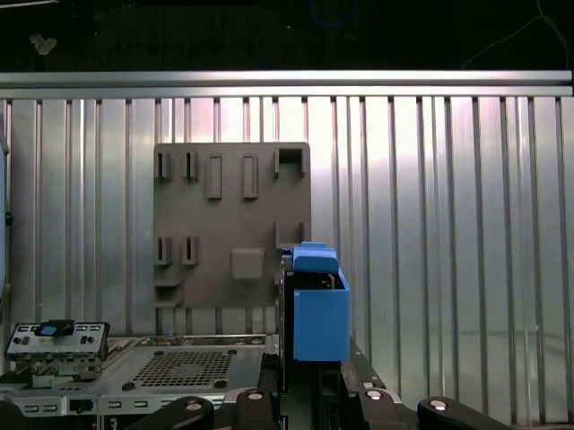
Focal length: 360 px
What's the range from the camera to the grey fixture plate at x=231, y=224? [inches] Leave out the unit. 18.3
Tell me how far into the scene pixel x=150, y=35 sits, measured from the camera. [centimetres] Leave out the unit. 128.6
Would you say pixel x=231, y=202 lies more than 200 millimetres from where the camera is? Yes
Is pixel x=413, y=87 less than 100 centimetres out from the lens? Yes
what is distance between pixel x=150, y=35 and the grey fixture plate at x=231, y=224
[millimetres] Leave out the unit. 1150
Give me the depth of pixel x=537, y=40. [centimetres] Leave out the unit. 133.4
